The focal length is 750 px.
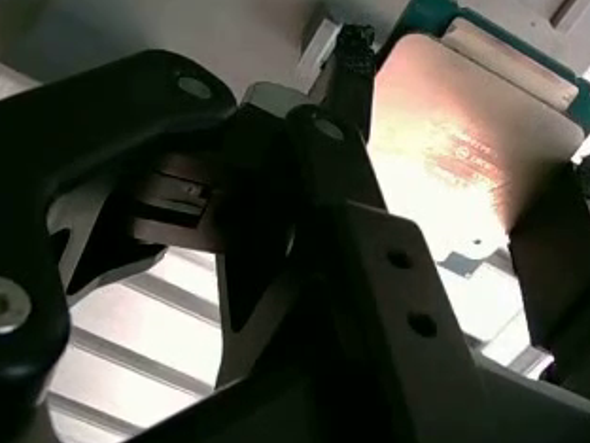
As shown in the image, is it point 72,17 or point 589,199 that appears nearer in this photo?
point 589,199

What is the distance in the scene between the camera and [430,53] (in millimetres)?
138

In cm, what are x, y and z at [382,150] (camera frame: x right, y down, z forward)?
(1.7, -1.4, 14.7)

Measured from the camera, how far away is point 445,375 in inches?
2.91

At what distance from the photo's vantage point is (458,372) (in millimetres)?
75

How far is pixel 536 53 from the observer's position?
0.460 ft

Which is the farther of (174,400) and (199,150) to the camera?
(174,400)

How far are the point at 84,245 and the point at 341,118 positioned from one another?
0.140 ft

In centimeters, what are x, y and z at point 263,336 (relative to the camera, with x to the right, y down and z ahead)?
(-0.4, 1.5, 10.0)

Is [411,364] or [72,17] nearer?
[411,364]

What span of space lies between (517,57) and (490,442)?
0.299ft

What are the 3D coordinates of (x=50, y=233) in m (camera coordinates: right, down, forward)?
(-0.027, 0.001, 0.087)

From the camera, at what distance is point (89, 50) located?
8.46 inches

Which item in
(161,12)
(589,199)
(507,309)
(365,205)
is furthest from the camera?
(507,309)

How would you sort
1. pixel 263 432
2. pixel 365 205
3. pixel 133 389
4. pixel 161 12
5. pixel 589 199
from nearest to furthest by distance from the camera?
pixel 263 432, pixel 365 205, pixel 589 199, pixel 161 12, pixel 133 389

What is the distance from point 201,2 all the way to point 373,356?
0.16 m

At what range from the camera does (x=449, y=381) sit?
0.07m

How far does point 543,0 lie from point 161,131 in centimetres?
13.3

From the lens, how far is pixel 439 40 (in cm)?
13.9

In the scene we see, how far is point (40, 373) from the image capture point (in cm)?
6.9

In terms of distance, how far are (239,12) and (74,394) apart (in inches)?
7.37

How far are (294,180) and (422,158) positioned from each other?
50 mm

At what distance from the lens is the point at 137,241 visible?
11.6cm
